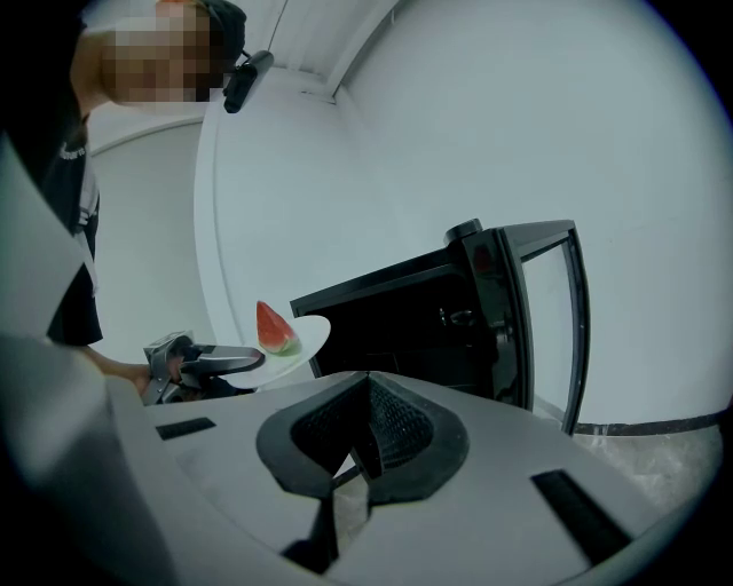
which is nearer, pixel (302, 371) or pixel (314, 314)
It's pixel (314, 314).
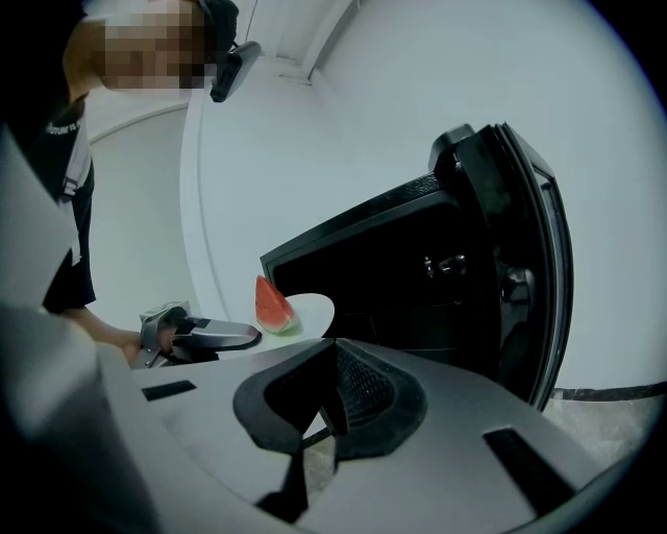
which is nearer, pixel (310, 316) or pixel (419, 181)
It's pixel (310, 316).
